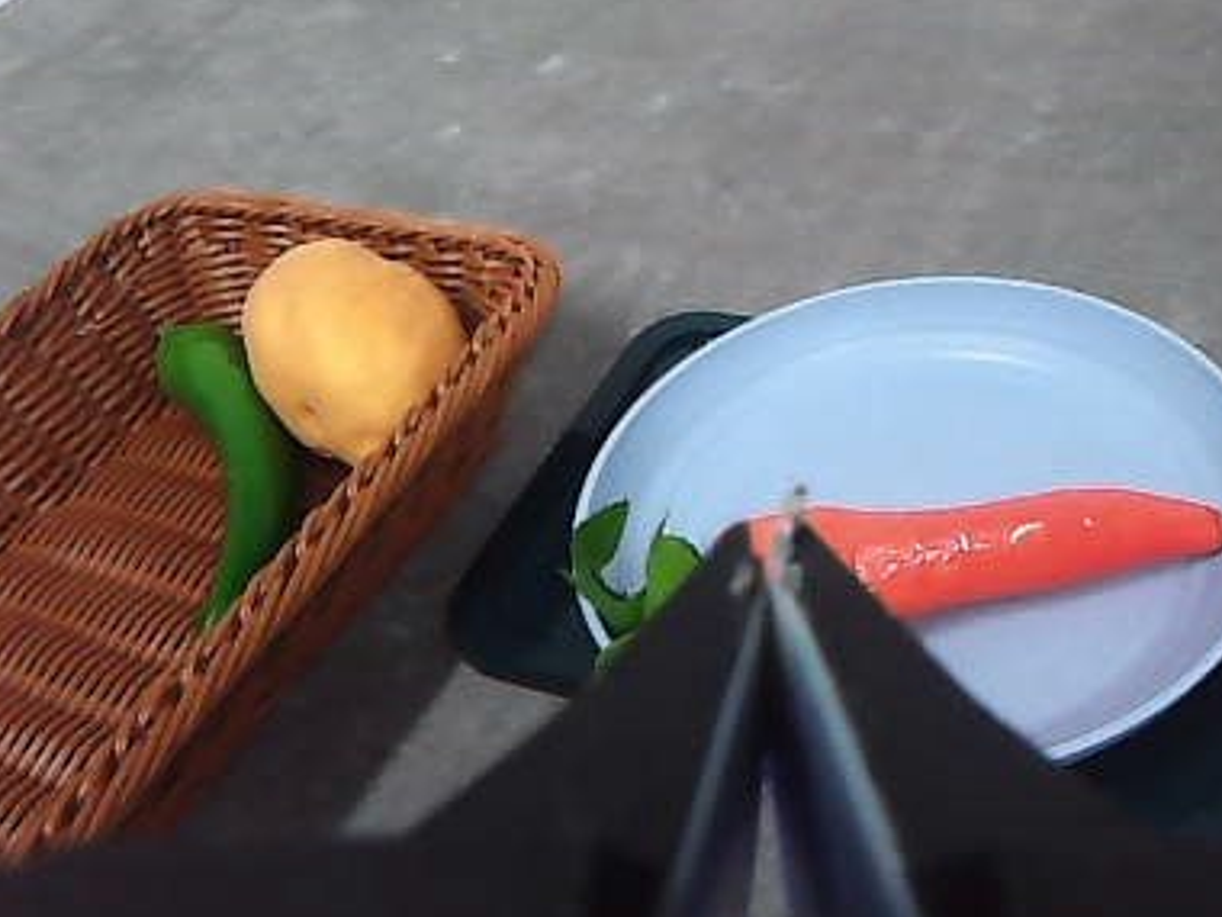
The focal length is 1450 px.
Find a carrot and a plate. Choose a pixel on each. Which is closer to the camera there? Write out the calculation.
Carrot: pixel (924, 558), depth ≈ 38.5 cm
Plate: pixel (930, 390), depth ≈ 47.0 cm
Comparison: 38.5 < 47.0
Closer to the camera: carrot
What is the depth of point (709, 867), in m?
0.092
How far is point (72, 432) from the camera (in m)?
0.506
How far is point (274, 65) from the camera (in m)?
0.774
